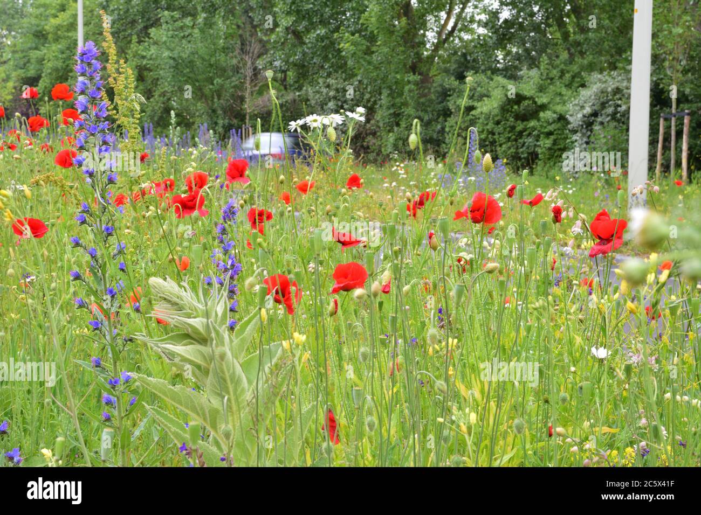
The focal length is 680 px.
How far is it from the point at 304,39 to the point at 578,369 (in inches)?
864

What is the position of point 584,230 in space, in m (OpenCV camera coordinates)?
(0.94, -0.11, 2.74)

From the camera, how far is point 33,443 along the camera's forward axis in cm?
169

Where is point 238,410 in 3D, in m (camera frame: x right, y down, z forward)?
(-0.22, 0.30, 1.35)

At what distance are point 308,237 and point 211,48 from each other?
79.3ft

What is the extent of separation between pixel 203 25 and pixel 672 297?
2546 cm

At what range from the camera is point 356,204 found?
281 inches

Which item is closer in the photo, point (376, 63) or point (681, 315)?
point (681, 315)

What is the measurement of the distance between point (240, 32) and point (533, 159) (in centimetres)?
1433

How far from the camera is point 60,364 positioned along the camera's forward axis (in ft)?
3.84

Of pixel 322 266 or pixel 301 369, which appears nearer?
pixel 301 369

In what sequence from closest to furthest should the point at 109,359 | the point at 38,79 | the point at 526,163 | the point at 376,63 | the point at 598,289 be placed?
the point at 109,359 < the point at 598,289 < the point at 526,163 < the point at 376,63 < the point at 38,79

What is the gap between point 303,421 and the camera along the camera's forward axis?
1.40 m

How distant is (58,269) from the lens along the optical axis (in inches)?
116

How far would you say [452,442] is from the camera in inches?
68.7

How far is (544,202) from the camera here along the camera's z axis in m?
8.26

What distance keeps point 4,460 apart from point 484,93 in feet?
58.1

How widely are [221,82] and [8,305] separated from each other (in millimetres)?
23281

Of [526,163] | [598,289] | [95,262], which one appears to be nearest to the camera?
[95,262]

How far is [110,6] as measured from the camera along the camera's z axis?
2816 cm

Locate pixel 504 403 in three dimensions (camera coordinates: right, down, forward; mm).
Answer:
(439, 416, 1951)

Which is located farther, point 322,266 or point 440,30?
point 440,30

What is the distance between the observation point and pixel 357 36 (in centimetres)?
2025
